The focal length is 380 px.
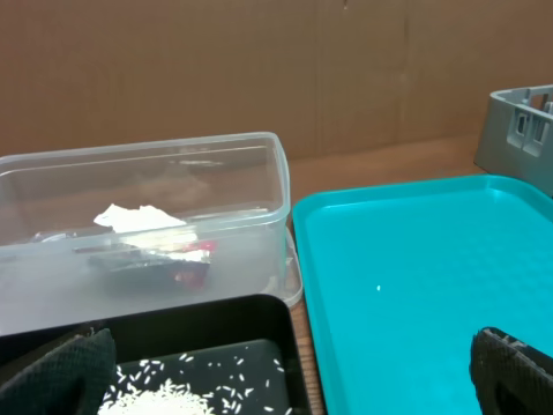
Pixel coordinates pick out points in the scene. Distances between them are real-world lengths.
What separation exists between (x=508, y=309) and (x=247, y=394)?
22.5 centimetres

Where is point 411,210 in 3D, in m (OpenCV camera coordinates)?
(0.165, 0.004, 0.449)

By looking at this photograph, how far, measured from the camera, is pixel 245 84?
56.3 cm

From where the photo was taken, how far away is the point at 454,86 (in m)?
0.618

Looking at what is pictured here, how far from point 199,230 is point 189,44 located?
1.163 ft

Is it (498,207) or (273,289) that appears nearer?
(273,289)

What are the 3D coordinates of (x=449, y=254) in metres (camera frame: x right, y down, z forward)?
(0.177, 0.048, 0.374)

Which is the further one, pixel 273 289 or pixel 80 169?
pixel 80 169

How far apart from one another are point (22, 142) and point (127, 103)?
0.164 m

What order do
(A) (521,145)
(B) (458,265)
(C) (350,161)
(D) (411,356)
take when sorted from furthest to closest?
(C) (350,161) → (A) (521,145) → (B) (458,265) → (D) (411,356)

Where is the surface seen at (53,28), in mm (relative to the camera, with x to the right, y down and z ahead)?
(-286, -230, 493)

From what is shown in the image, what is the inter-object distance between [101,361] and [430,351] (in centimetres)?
25.7

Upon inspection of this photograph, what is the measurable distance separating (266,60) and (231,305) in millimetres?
390

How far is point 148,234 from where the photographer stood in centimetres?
27.4

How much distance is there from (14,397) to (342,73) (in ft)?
1.915

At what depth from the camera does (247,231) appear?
28.0cm

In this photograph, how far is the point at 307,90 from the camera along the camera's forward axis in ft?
1.906

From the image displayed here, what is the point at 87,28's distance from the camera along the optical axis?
49.8 centimetres

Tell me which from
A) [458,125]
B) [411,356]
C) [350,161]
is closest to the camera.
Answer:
[411,356]

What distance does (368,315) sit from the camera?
0.317 m

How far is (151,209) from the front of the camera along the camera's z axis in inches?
16.34

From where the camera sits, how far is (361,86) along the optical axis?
59.1 centimetres

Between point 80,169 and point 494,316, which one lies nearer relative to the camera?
point 494,316
